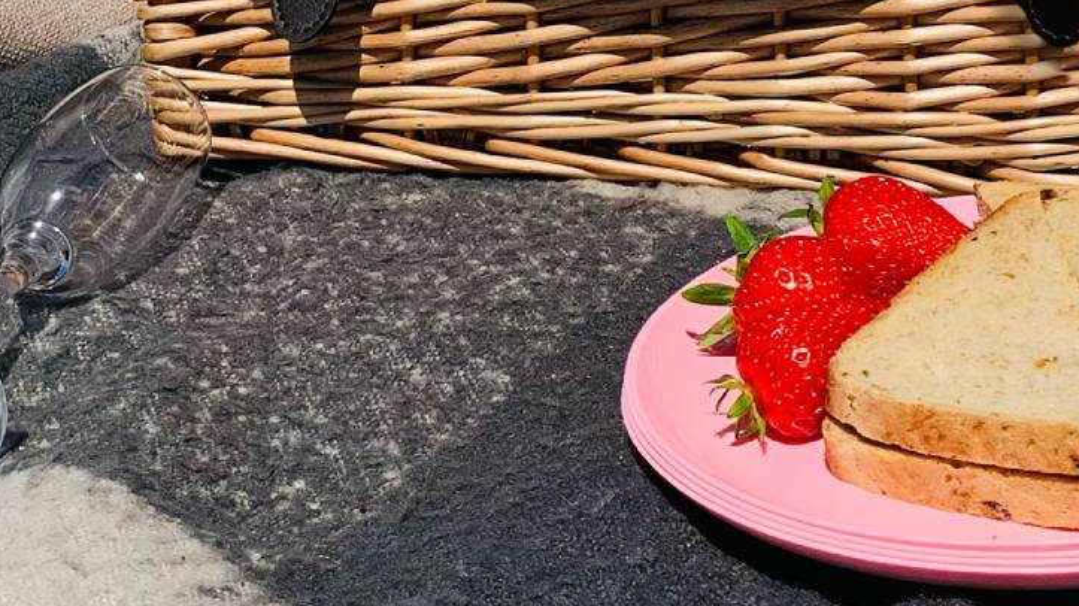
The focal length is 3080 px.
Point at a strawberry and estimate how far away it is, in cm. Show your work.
Position in the image: (782, 329)
Opposite edges: (767, 435), (796, 211)
Span in the image = sqrt((796 - 767)^2 + (435 - 211)^2) = 226 px
Actual span ≈ 5.6 cm
Depth = focal length * actual span / span in the image = 3080 * 5.6 / 226 = 76.3 cm
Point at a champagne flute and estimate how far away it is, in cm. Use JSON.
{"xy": [36, 248], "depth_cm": 86.6}
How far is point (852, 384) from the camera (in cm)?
73.5
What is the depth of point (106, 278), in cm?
88.7
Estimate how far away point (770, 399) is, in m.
0.752
